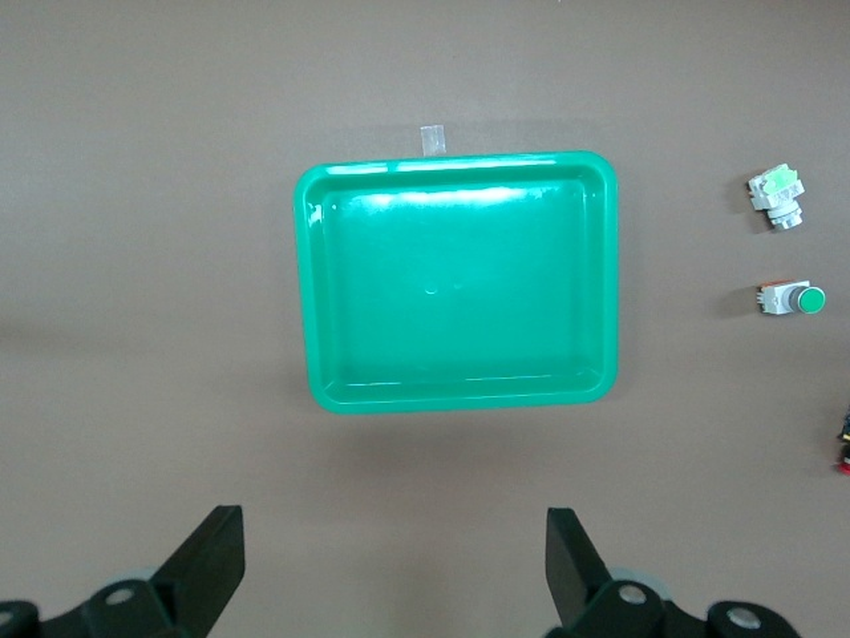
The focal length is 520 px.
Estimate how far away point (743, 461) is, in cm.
60.2
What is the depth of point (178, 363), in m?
0.585
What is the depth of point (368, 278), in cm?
56.4
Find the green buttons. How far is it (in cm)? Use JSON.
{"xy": [776, 194], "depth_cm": 53.7}
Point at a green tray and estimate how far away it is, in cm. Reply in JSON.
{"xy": [456, 279], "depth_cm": 56.5}
